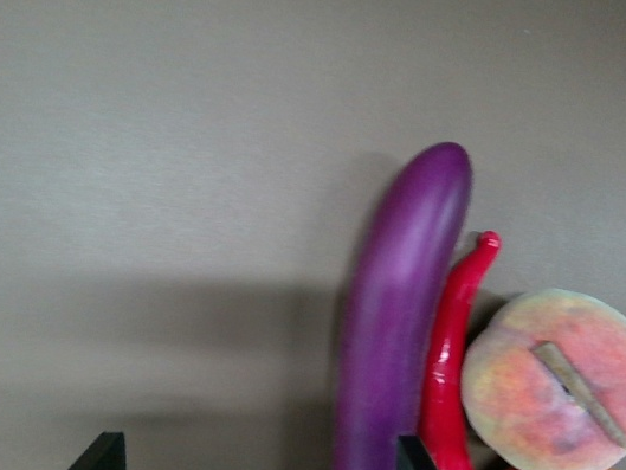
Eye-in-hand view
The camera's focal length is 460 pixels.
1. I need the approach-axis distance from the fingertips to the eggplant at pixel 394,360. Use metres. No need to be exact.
approx. 0.02m
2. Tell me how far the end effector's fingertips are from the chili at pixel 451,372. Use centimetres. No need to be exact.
approx. 10cm
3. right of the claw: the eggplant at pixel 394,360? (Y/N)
Y
